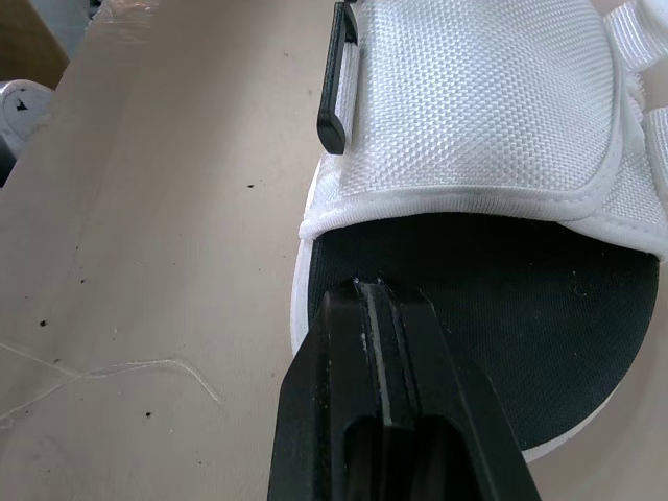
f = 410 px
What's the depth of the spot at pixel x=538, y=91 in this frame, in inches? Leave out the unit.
3.8
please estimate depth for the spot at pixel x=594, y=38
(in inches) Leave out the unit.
4.5
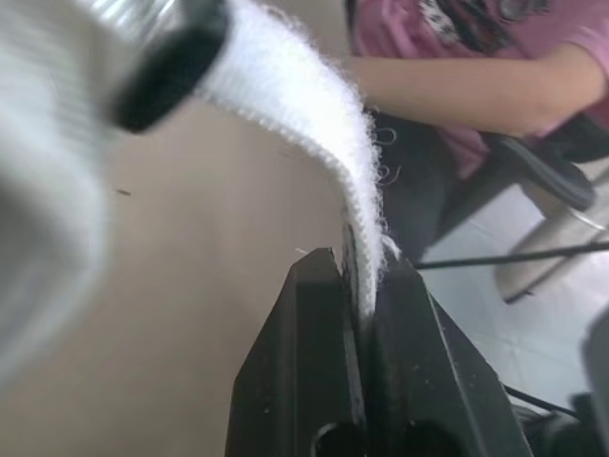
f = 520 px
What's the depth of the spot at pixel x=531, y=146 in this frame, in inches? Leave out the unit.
29.0
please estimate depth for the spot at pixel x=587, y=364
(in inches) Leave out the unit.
9.0
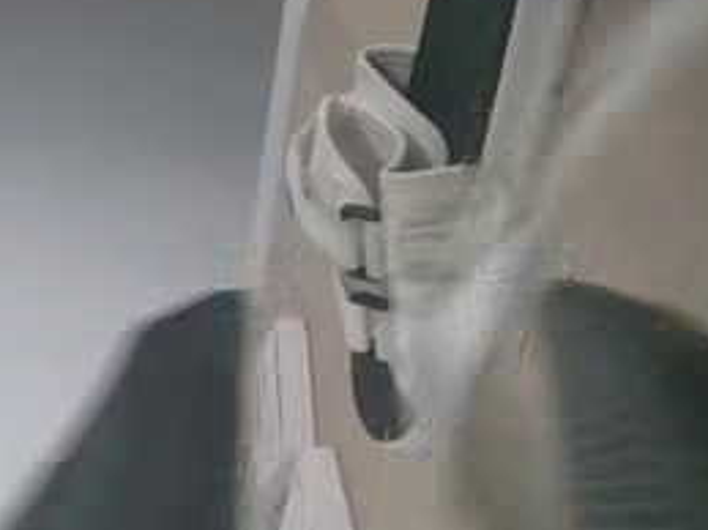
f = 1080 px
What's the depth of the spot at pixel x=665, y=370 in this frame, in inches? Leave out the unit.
3.1
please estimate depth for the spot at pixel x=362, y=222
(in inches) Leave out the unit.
16.0
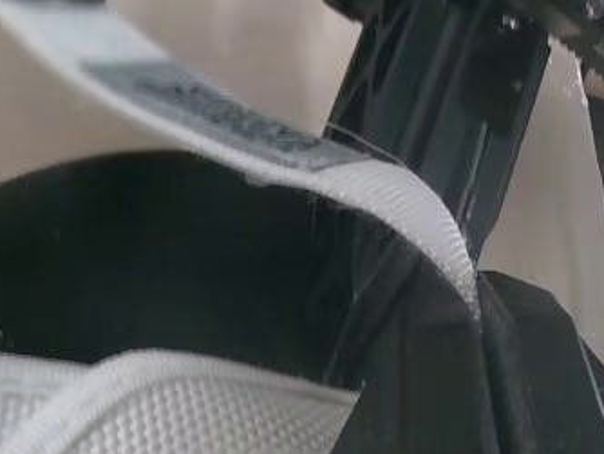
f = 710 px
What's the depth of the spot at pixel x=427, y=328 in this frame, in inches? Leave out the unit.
2.8
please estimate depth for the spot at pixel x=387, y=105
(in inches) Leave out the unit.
4.8
